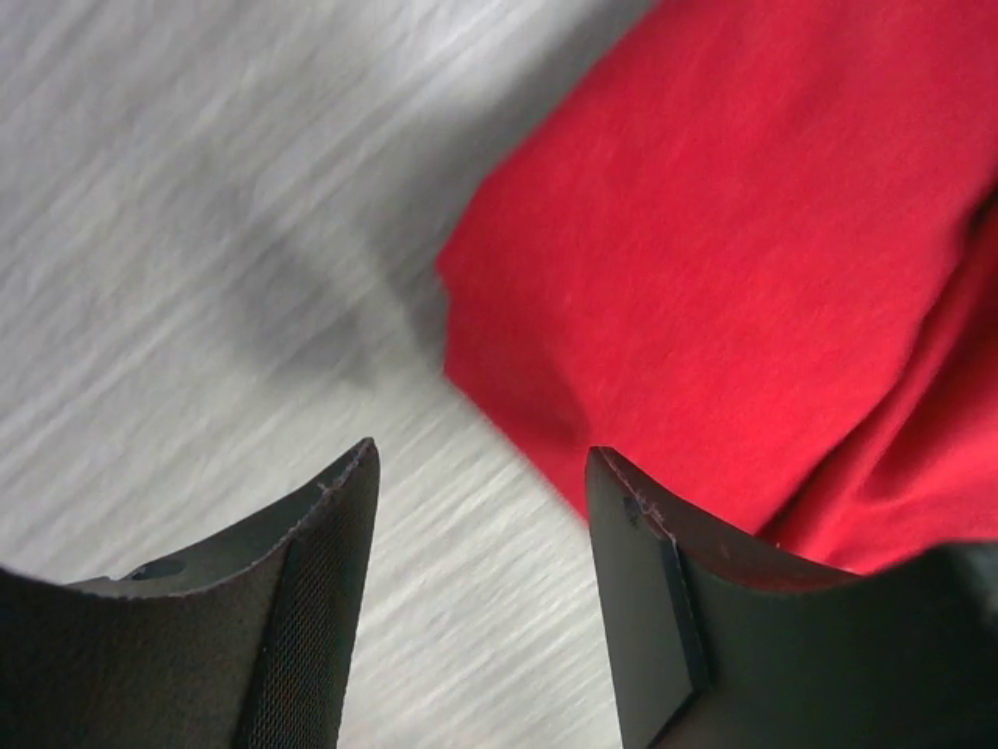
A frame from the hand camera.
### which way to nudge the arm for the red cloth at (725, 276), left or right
Right, no doubt.

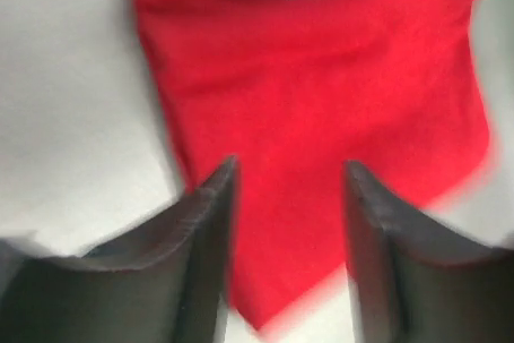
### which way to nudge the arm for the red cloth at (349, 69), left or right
Right, no doubt.

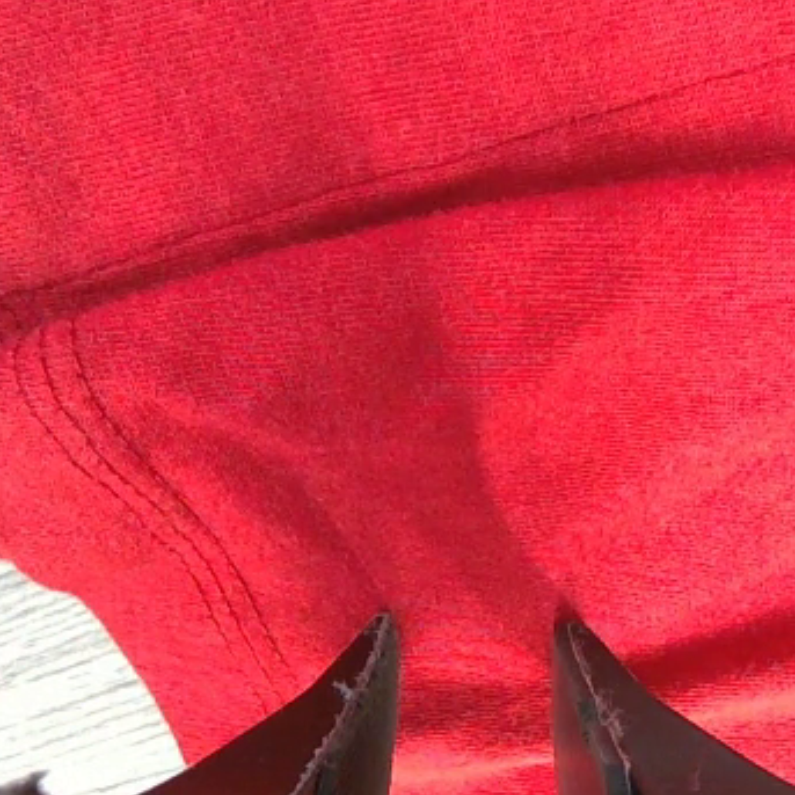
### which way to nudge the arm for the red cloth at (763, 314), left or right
Right, no doubt.

